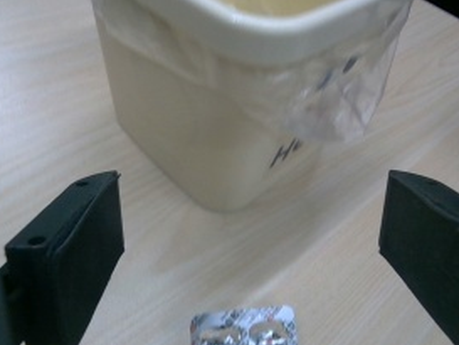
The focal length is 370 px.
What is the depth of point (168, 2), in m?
0.153
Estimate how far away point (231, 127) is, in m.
0.186
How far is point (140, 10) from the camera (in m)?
0.172
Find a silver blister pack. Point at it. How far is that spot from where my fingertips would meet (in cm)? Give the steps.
Where the fingertips would meet: at (256, 192), depth ≈ 11.4 cm
Silver blister pack: at (244, 339), depth ≈ 19.3 cm
Ahead = object depth − fingertip depth = 19.3 − 11.4 = 7.9 cm
Right of the fingertips ≈ 0.1 cm
Down from the fingertips ≈ 8.3 cm
Straight-line distance = √(ahead² + right² + down²) = √(7.9² + 0.1² + 8.3²) = 11.5 cm
